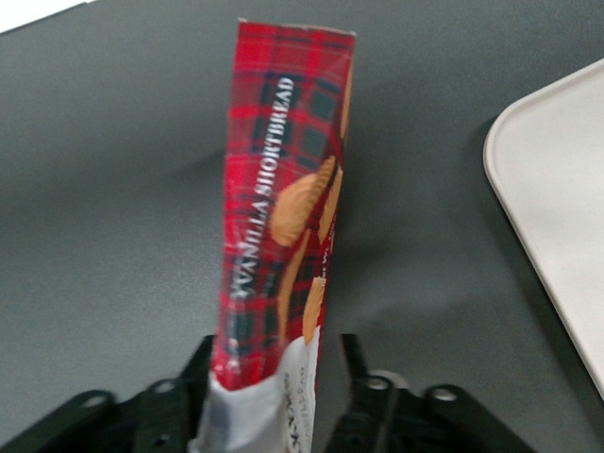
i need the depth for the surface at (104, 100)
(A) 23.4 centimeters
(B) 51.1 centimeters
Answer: A
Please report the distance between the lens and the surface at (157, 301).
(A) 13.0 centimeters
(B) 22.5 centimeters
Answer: B
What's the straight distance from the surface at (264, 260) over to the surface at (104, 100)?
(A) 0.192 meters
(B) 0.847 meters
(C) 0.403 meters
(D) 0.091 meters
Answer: A
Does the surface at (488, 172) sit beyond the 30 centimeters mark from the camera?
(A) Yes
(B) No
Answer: B
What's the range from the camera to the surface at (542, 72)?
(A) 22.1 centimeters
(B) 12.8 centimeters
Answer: A
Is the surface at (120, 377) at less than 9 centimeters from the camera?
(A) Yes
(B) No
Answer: B
